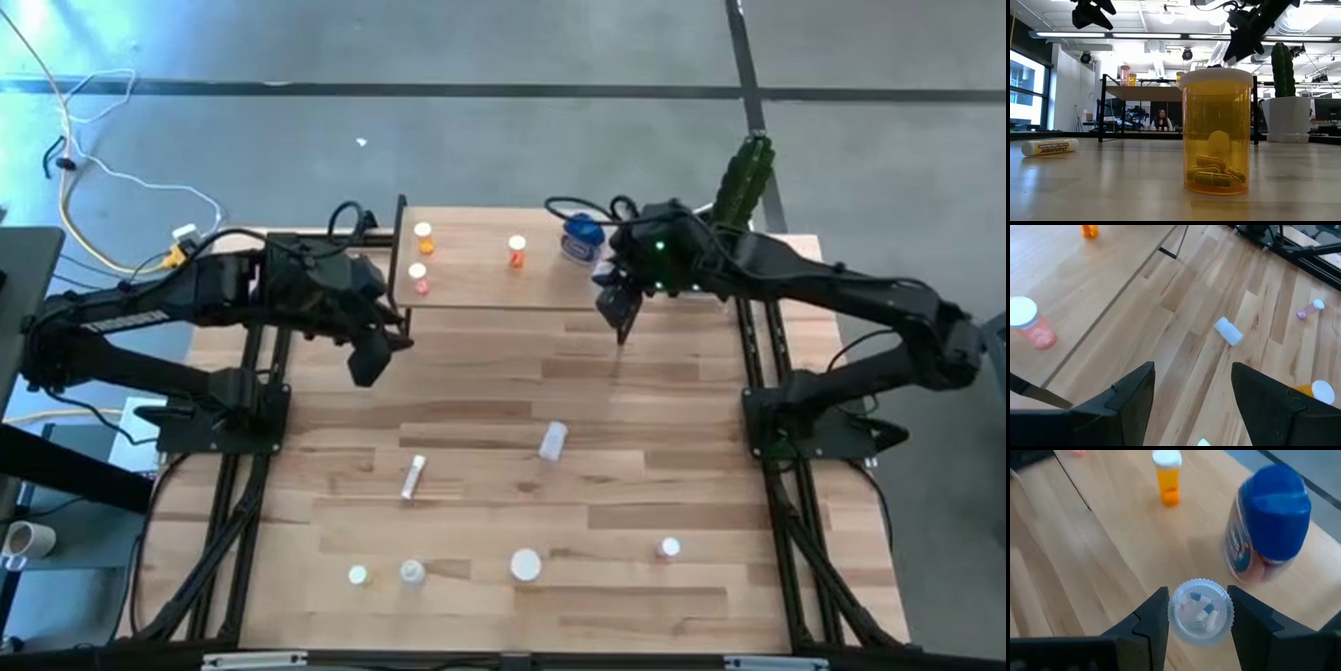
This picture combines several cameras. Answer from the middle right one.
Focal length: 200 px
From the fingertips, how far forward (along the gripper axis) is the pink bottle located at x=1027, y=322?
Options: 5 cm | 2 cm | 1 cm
5 cm
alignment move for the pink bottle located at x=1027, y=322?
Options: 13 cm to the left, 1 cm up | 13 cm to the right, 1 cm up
13 cm to the left, 1 cm up
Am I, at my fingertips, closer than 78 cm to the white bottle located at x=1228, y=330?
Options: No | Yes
Yes
